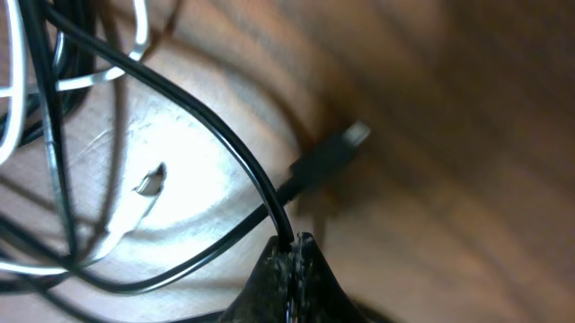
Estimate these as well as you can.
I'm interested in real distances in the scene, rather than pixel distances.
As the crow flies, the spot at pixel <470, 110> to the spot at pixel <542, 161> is 33 mm.
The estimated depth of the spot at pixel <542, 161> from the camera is 99 mm.
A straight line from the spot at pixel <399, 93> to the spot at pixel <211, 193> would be 75 mm long.
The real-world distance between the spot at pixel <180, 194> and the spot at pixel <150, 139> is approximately 23 mm.
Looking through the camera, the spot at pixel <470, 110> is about 95 mm away.
